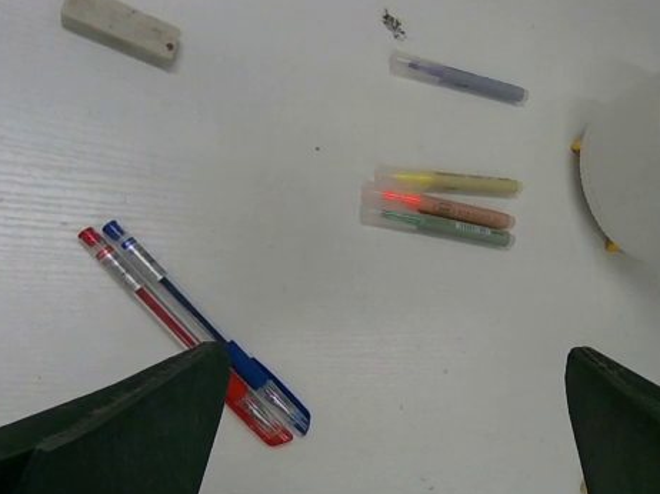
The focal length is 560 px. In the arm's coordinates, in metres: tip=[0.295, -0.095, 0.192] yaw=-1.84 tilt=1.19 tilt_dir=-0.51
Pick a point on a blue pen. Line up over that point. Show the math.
Blue pen: pixel (247, 366)
Spot straight below the gripper: (235, 390)
Gap right in the picture ≈ 0.005 m
Gap up in the picture ≈ 0.013 m
Picture right, in the arm's axes = (cos(yaw), sin(yaw)) = (cos(-1.84), sin(-1.84)) = (-0.266, -0.964)
Picture up, in the arm's axes = (-sin(yaw), cos(yaw)) = (0.964, -0.266)
Move = gap right × picture right + gap up × picture up = 0.005 × (-0.266, -0.964) + 0.013 × (0.964, -0.266) = (0.011, -0.008) m
Target = tip + move = (0.295, -0.095) + (0.011, -0.008) = (0.306, -0.103) m
Length of the move = √(0.011² + (-0.008)²) = 0.014 m
Lined up already (within 0.02 m)? 0.014 < 0.02, so yes
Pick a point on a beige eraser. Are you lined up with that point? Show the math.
Beige eraser: pixel (119, 23)
Spot straight below the gripper: (235, 390)
Gap right in the picture ≈ -0.078 m
Gap up in the picture ≈ 0.185 m
Picture right, in the arm's axes = (cos(yaw), sin(yaw)) = (cos(-1.84), sin(-1.84)) = (-0.266, -0.964)
Picture up, in the arm's axes = (-sin(yaw), cos(yaw)) = (0.964, -0.266)
Move = gap right × picture right + gap up × picture up = -0.078 × (-0.266, -0.964) + 0.185 × (0.964, -0.266) = (0.199, 0.026) m
Target = tip + move = (0.295, -0.095) + (0.199, 0.026) = (0.494, -0.069) m
Length of the move = √(0.199² + 0.026²) = 0.201 m
Lined up (within 0.02 m)? 0.201 ≥ 0.02, so no
